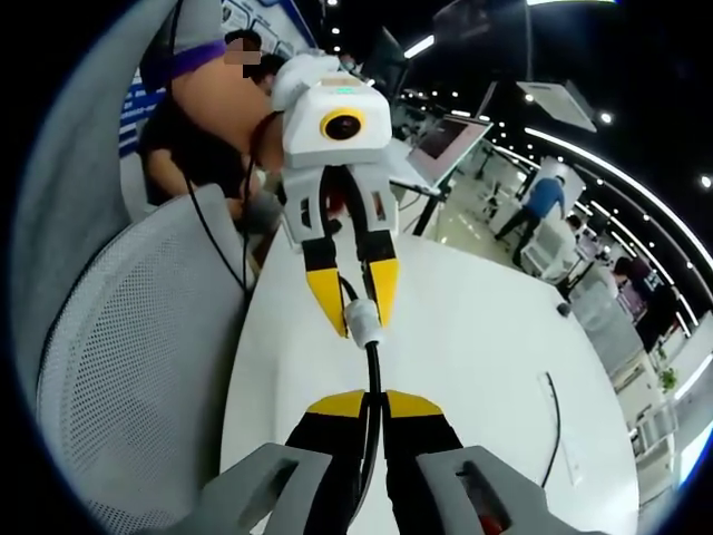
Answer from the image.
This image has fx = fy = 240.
Which one is closer to the lens, the spot at (286, 428) or the spot at (482, 145), in this image? Return JSON.
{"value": "spot at (286, 428)"}

Compared with the spot at (275, 404), is the spot at (511, 431) closer to the camera? Return JSON.
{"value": false}

Distance of the spot at (414, 391) from the lens in centimeters? Roughly is fine. Return JSON.
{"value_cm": 29}

How far into the scene is the spot at (509, 108), counting from the camera in centimeters? Roughly is fine. Return JSON.
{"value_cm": 331}

